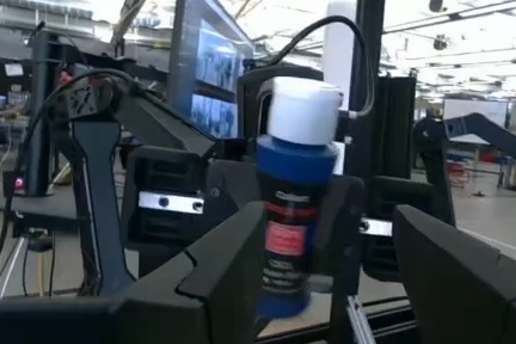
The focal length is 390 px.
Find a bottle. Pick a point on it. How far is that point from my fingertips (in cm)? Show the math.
Where the fingertips would meet: pixel (330, 219), depth ≈ 11.0 cm
Bottle: pixel (295, 148), depth ≈ 14.2 cm
Ahead = object depth - fingertip depth = 14.2 - 11.0 = 3.2 cm
Right of the fingertips ≈ -1.0 cm
Down from the fingertips ≈ -2.0 cm
Total distance = sqrt(ahead^2 + right^2 + down^2) = sqrt(3.2^2 + (-1.0)^2 + (-2.0)^2) = 3.9 cm
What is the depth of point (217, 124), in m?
0.975
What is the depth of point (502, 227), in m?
4.205
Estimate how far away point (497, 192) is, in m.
5.713
